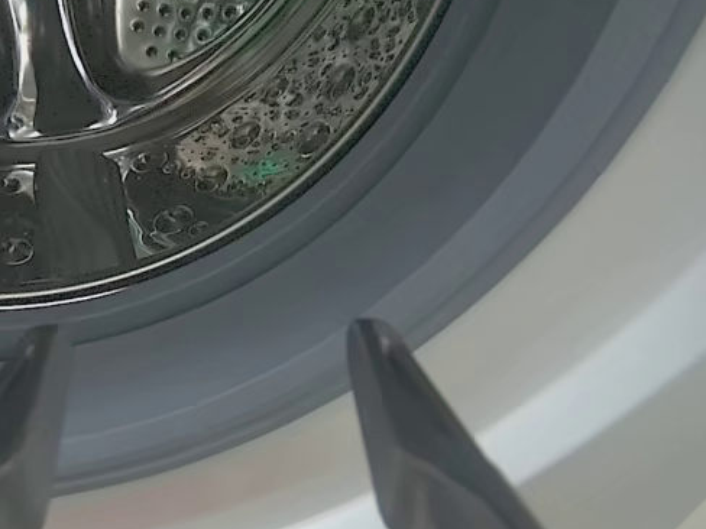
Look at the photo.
Question: Estimate the true distance between the point at (498, 341) and the point at (439, 257).
a. 0.008 meters
b. 0.035 meters
c. 0.016 meters
Answer: b

Question: I want to know how far the point at (101, 461) is from the point at (690, 83).
a. 0.114 meters
b. 0.184 meters
Answer: b

Question: Estimate depth: the point at (608, 182).
a. 0.189 meters
b. 0.801 meters
c. 1.648 meters
d. 0.389 meters
Answer: a

Question: What's the camera's distance to the point at (614, 127)?
a. 0.106 meters
b. 0.294 meters
c. 0.176 meters
Answer: c

Question: Find the depth of the point at (690, 83).
a. 0.173 meters
b. 0.357 meters
Answer: a

Question: Could you estimate how far the point at (439, 257) is from the camera?
a. 0.282 meters
b. 0.130 meters
c. 0.192 meters
d. 0.089 meters
Answer: c

Question: am i right that the point at (569, 153) is further from camera than the point at (101, 461)
a. No
b. Yes
Answer: a

Question: Checking: how far is the point at (498, 341) from my camera right now?
a. 0.211 meters
b. 0.462 meters
c. 1.011 meters
Answer: a

